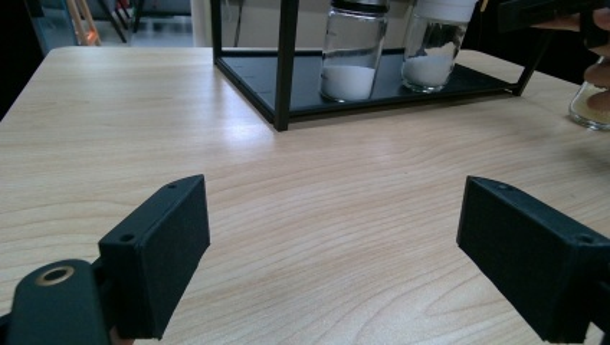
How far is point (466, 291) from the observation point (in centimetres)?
16.0

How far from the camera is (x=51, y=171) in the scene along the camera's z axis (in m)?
0.198

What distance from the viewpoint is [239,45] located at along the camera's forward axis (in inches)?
59.51

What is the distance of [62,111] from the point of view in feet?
0.865

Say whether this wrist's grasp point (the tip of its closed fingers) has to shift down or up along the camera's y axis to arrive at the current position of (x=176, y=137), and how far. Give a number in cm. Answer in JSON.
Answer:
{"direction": "up", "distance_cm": 3.6}

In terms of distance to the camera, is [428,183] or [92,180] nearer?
[92,180]

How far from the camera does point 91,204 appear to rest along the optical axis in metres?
0.179

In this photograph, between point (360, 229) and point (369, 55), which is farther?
point (369, 55)

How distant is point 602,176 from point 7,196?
17.69 inches

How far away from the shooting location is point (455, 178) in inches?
9.75

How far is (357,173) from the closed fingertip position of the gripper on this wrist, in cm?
12.8

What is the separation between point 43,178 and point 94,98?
0.420 ft

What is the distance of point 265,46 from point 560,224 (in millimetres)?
1651

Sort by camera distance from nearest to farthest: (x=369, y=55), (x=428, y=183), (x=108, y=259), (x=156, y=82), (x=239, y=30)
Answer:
(x=108, y=259) < (x=428, y=183) < (x=369, y=55) < (x=156, y=82) < (x=239, y=30)

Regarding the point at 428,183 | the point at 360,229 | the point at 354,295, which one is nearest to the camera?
the point at 354,295

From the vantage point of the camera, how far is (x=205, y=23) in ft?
4.838

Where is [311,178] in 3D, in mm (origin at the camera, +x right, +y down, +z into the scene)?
(5, 5, 225)

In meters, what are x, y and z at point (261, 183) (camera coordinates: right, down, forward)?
(-0.030, 0.007, 0.214)

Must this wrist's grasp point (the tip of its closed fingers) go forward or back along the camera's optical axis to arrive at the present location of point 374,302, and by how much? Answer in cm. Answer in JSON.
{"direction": "forward", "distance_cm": 3.5}

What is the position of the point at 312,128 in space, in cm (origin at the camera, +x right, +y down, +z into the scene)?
(0.8, -4.1, 29.0)

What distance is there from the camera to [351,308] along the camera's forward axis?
0.474ft

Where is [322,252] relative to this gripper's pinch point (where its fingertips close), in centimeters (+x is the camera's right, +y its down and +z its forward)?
(0.0, 3.6, 5.7)

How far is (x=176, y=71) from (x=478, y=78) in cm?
42.2

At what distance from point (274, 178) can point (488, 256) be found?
15.6 centimetres

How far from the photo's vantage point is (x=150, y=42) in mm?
2721

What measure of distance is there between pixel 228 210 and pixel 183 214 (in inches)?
4.20

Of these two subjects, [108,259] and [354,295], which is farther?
[354,295]
